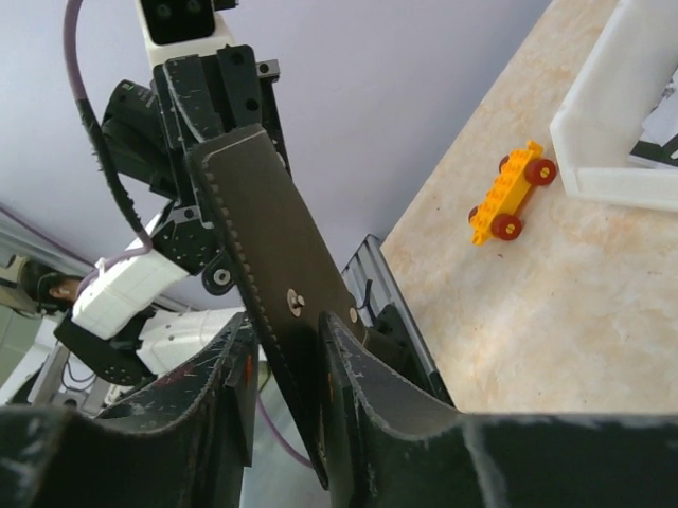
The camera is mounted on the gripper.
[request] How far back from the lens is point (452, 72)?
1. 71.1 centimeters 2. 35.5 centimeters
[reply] 1. 71.1 centimeters
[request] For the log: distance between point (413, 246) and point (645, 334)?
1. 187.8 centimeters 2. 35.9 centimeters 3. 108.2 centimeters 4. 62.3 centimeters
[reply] 2. 35.9 centimeters
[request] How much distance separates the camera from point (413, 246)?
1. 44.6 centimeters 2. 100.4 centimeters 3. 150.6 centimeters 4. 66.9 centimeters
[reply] 4. 66.9 centimeters
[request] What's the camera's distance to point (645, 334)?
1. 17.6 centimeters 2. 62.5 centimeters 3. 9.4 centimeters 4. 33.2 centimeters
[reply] 4. 33.2 centimeters
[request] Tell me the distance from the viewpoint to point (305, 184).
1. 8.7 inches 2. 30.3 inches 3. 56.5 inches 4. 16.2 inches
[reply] 2. 30.3 inches
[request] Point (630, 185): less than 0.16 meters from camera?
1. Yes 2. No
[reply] 2. No
